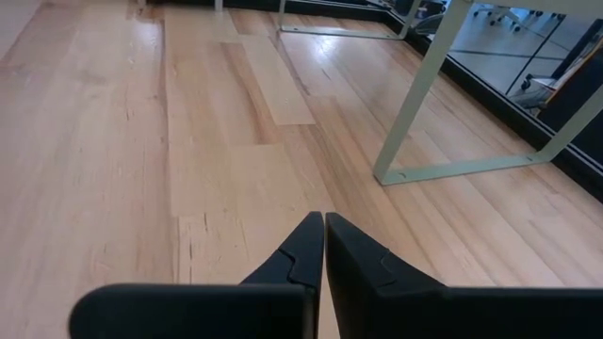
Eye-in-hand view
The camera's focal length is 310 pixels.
How far off is point (388, 180) from whoever took this picture?
1) 25.6 cm
2) 14.9 cm
-> 1
How far away does point (17, 112) sit from the point where this was shot?
1) 70.2 cm
2) 23.4 cm
3) 40.5 cm
4) 13.5 cm
-> 2
How far away from the viewer does point (103, 142) sit?
1) 38.3 cm
2) 22.8 cm
3) 64.3 cm
4) 107.9 cm
-> 2
Depth of point (513, 78) minus depth of point (388, 202)?
1) 37.1 cm
2) 141.5 cm
3) 276.2 cm
4) 72.5 cm
-> 3
